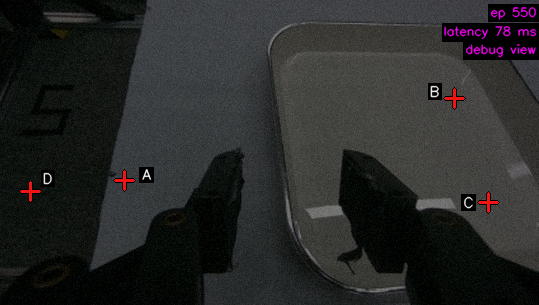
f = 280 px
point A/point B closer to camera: Point A.
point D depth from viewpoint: 0.704 m.
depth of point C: 0.155 m.
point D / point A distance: 0.783 m.
